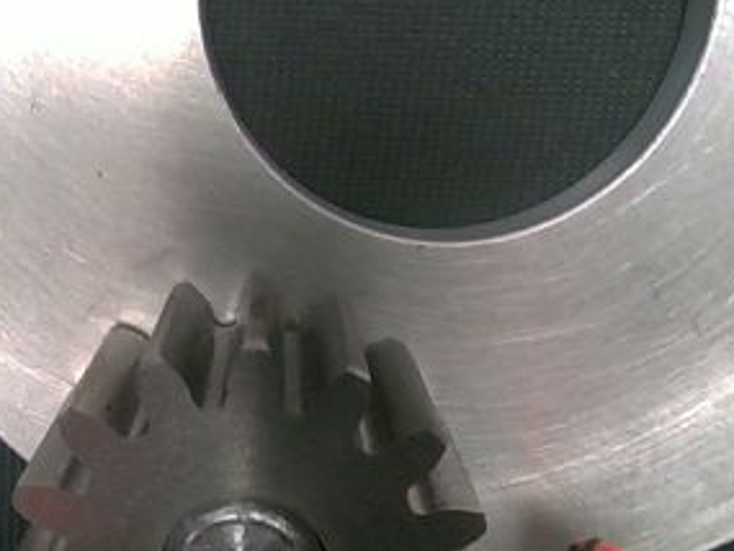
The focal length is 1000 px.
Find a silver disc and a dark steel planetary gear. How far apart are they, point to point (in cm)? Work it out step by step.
Silver disc: at (673, 348), depth ~ 11.0 cm
Dark steel planetary gear: at (245, 498), depth ~ 8.3 cm
Offset across the image ~ 5.0 cm
Depth offset = 11.0 - 8.3 = 2.7 cm
Distance = sqrt(offset across the image**2 + depth offset**2) = sqrt(5.0**2 + 2.7**2) = 5.7 cm
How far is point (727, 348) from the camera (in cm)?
11.0
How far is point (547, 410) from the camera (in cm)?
11.2
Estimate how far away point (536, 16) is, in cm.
10.5
